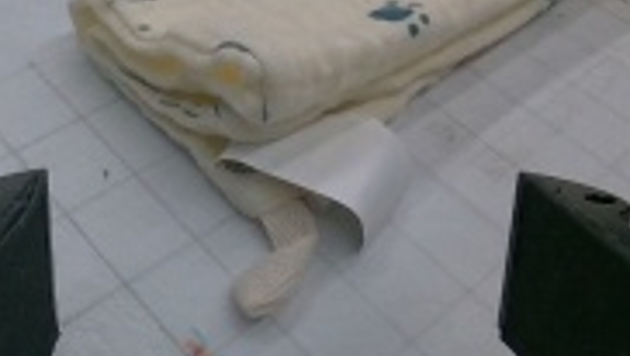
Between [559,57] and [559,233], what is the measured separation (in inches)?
5.90

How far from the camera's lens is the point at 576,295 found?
0.093 metres

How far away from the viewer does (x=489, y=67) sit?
0.227 meters

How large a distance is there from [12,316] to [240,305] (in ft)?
0.261

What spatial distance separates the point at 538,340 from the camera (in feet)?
0.330

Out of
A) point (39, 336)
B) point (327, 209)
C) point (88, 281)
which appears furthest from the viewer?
point (327, 209)

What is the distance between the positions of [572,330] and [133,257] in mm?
100

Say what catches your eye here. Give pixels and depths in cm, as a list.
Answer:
- white tag (330, 174): 17.1 cm

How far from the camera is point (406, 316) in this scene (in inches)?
6.59

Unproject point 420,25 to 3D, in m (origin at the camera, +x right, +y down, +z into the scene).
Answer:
(0.025, -0.037, 0.191)

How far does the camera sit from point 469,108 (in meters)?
0.214

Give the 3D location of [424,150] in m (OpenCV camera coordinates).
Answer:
(0.027, -0.007, 0.200)

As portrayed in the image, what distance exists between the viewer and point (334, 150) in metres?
0.177

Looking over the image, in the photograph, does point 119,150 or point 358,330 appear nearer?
point 358,330

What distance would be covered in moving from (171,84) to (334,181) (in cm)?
4.6

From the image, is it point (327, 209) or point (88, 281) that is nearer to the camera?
point (88, 281)

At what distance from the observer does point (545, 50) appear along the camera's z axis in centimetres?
23.6

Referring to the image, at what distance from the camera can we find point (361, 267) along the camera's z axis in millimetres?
174
